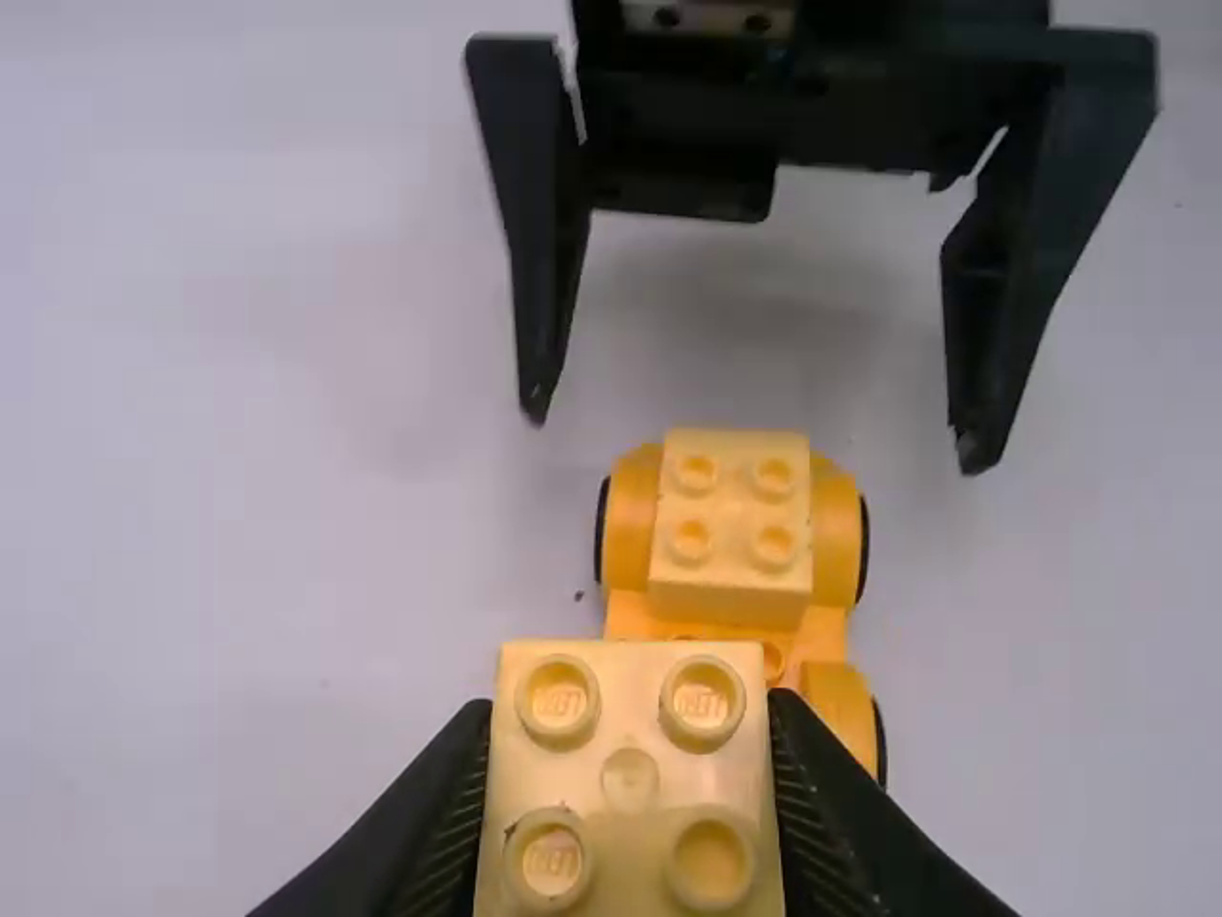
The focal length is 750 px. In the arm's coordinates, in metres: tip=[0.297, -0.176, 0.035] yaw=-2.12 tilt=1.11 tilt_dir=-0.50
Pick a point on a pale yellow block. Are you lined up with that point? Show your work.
Pale yellow block: pixel (631, 765)
Where the gripper would land, going straight down: (631, 736)
Error right in the image ≈ 0.001 m
Error up in the image ≈ -0.007 m
Image right, in the arm's axes = (cos(yaw), sin(yaw)) = (cos(-2.12), sin(-2.12)) = (-0.522, -0.853)
Image up, in the arm's axes = (-sin(yaw), cos(yaw)) = (0.853, -0.522)
Move = error right × image right + error up × image up = 0.001 × (-0.522, -0.853) + (-0.007) × (0.853, -0.522) = (-0.006, 0.003) m
New position = tip + move = (0.297, -0.176) + (-0.006, 0.003) = (0.291, -0.173) m
Length of the move = √((-0.006)² + 0.003²) = 0.007 m
Lined up (within 0.02 m)? 0.007 < 0.02, so yes
